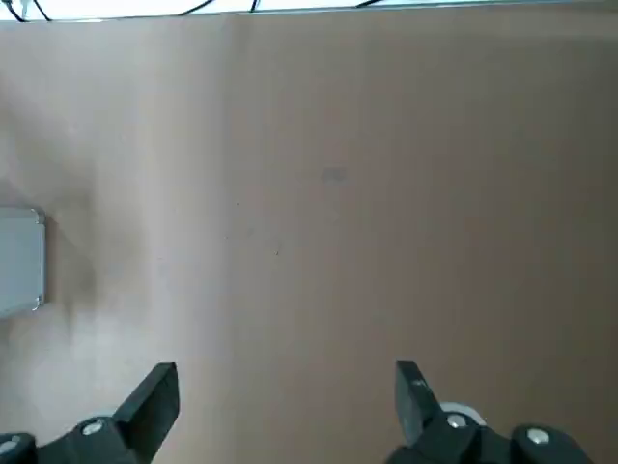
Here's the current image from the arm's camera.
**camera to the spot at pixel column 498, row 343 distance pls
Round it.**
60 centimeters

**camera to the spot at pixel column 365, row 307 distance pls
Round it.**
60 centimeters

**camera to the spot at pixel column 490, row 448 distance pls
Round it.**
9 centimeters

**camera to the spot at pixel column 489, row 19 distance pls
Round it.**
58 centimeters

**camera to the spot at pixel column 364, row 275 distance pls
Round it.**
60 centimeters

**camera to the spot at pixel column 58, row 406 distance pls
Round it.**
62 centimeters

